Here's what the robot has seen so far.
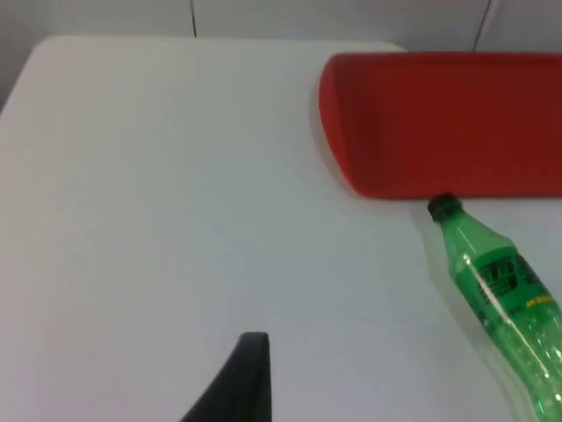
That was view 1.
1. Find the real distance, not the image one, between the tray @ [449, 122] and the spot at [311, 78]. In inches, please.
7.3 in
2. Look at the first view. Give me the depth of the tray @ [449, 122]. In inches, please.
25.7 in
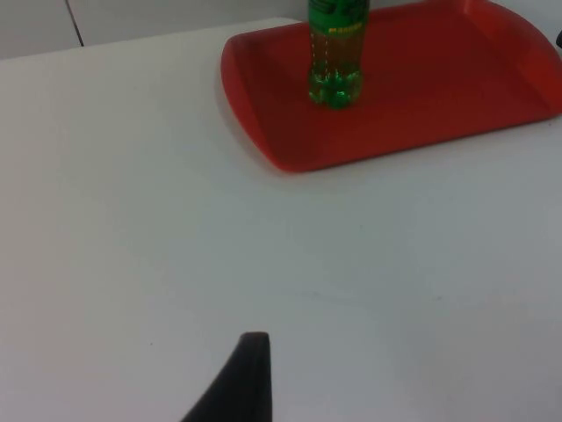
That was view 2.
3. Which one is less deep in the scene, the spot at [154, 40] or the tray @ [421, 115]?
The tray @ [421, 115]
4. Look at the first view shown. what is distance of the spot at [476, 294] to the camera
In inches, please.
18.1 in
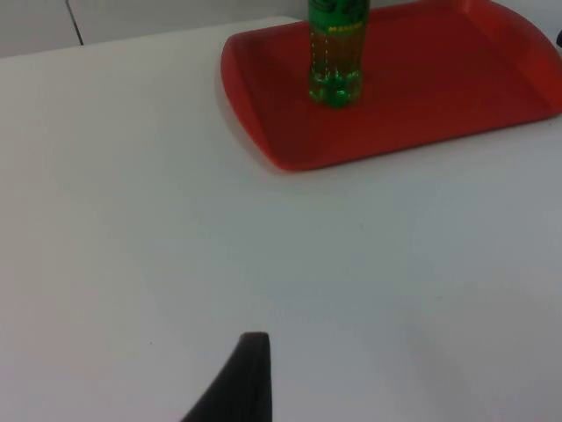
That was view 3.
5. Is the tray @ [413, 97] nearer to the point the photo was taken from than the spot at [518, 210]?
No
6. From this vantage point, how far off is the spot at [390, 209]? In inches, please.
20.5 in
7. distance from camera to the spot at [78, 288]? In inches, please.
18.5 in
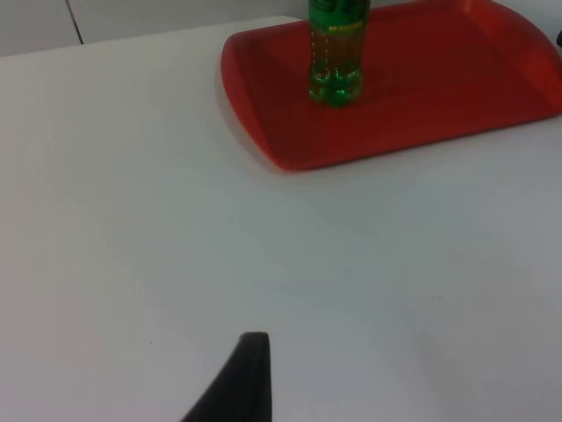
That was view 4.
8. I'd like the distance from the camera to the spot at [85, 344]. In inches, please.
17.1 in
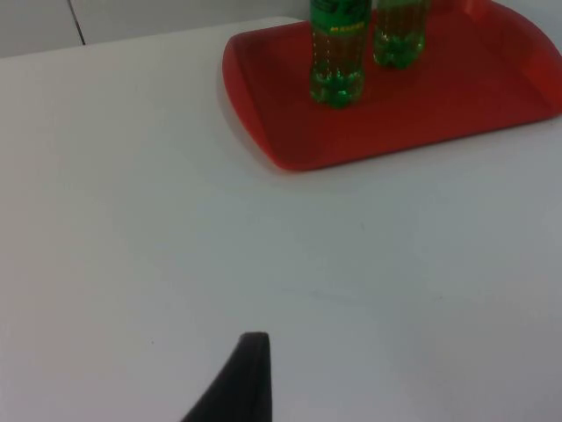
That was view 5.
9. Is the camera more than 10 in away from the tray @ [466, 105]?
Yes
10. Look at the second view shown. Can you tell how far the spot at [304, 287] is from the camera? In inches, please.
18.4 in
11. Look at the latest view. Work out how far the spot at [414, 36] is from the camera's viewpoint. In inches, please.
25.3 in
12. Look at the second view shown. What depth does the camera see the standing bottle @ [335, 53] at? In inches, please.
22.2 in
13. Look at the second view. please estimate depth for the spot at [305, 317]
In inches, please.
17.6 in
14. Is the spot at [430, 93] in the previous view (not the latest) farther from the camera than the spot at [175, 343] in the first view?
Yes
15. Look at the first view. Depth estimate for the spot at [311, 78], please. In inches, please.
27.7 in
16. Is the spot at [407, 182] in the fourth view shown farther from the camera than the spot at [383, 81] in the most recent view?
No
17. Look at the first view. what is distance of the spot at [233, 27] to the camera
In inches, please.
29.1 in
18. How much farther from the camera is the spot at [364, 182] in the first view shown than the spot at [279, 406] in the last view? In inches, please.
7.0 in
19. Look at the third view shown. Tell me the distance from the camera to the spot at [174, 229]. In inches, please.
20.0 in
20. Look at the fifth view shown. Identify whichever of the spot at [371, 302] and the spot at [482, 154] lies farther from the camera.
The spot at [482, 154]
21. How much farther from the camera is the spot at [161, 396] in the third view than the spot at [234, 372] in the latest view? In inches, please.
12.2 in
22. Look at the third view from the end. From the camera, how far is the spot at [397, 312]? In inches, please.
17.7 in
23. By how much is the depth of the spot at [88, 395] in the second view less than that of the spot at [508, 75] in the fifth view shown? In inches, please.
9.5 in
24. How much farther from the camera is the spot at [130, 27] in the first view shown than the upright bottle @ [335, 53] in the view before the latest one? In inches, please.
6.8 in
